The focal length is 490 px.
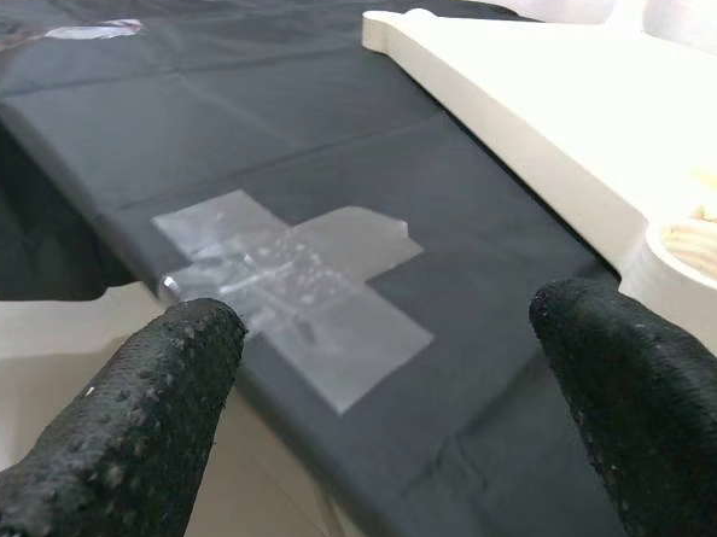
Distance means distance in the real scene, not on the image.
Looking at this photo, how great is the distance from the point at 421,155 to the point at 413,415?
0.233 meters

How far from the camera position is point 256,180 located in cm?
30.8

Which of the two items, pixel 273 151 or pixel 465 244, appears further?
pixel 273 151

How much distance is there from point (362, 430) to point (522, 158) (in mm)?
249

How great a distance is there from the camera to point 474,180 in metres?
0.336

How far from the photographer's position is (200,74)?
455mm

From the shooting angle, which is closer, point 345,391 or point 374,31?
point 345,391

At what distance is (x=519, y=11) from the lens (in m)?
0.932

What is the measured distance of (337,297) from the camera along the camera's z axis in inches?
8.81

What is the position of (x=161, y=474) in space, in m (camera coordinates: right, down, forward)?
(-0.027, 0.028, 0.065)

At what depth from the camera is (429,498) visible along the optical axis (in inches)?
5.80

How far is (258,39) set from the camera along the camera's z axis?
571mm

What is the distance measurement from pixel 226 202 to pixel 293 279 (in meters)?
0.083

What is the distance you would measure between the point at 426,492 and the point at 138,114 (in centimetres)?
35.2

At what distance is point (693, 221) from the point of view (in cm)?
21.2

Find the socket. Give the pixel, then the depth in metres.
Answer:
[704,241], 0.209 metres

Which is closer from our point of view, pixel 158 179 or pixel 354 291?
pixel 354 291

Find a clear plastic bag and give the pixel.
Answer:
(285,282)

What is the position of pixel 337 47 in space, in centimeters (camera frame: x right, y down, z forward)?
(-2.6, -26.2, 57.7)
